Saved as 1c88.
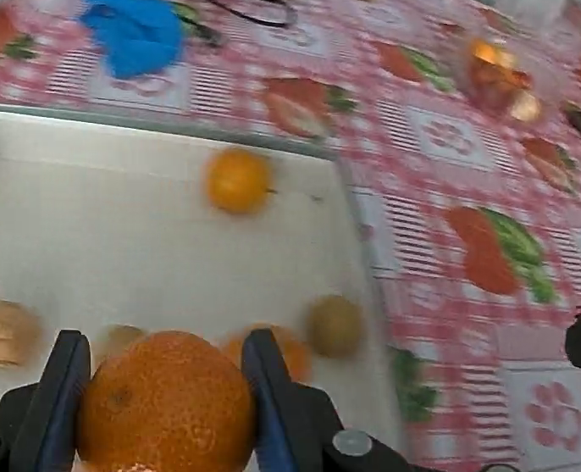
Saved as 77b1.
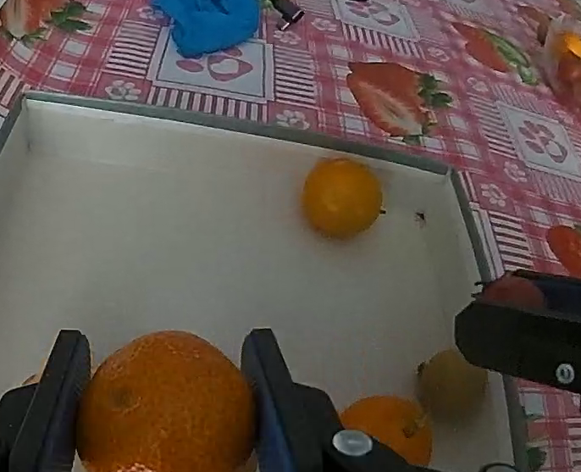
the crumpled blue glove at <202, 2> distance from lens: 33.1 cm
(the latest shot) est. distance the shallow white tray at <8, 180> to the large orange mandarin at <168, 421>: 15.3 cm
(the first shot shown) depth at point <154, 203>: 27.2 cm
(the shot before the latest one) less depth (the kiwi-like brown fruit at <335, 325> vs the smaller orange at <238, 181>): the kiwi-like brown fruit
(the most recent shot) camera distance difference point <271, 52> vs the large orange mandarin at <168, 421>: 24.2 cm
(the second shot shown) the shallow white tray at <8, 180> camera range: 19.3 cm
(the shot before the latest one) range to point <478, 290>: 30.6 cm
